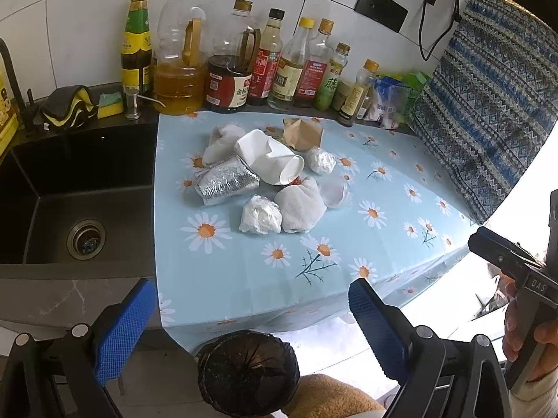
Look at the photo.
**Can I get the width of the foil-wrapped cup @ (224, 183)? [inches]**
2.0 in

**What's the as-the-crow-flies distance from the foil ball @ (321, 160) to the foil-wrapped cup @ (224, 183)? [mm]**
196 mm

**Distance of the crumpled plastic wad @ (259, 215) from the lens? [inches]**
12.6 in

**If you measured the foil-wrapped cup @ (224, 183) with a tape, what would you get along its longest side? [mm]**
76 mm

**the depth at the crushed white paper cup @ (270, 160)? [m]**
0.330 m

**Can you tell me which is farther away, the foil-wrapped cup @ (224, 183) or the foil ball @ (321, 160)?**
the foil ball

